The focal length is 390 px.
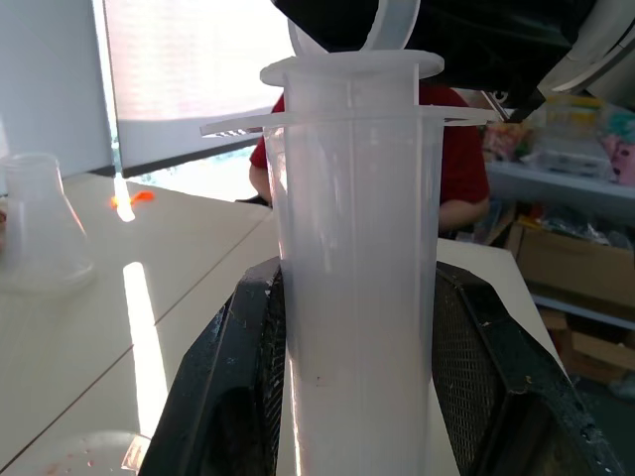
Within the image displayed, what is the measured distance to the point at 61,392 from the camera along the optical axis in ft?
1.053

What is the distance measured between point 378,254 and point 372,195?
0.040 ft

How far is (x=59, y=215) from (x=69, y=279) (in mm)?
74

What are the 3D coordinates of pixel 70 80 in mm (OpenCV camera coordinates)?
(-553, -358, 870)

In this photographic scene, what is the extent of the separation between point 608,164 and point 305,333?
1.399 m

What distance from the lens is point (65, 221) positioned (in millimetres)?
418

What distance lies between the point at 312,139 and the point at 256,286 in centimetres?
3.2

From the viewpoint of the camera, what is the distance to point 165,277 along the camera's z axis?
1.574 feet

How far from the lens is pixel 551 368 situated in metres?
0.061

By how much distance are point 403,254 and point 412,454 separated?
54 millimetres

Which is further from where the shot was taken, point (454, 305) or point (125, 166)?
point (125, 166)

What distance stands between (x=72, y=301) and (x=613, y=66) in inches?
19.28

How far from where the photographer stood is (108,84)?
94.7 centimetres

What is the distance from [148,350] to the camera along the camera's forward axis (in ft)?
1.210

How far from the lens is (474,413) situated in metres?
0.066

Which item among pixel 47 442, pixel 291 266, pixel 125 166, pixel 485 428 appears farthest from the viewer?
pixel 125 166

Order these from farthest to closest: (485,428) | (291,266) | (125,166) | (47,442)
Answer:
(125,166)
(47,442)
(291,266)
(485,428)

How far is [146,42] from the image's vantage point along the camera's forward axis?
0.998 meters

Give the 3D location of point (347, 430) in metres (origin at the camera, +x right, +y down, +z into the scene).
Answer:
(0.007, 0.046, 0.093)

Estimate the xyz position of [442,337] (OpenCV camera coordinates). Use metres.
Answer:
(0.028, 0.022, 0.086)

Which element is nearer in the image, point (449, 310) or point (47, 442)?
point (449, 310)

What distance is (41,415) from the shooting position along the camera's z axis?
30.1 centimetres

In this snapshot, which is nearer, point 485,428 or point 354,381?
point 485,428
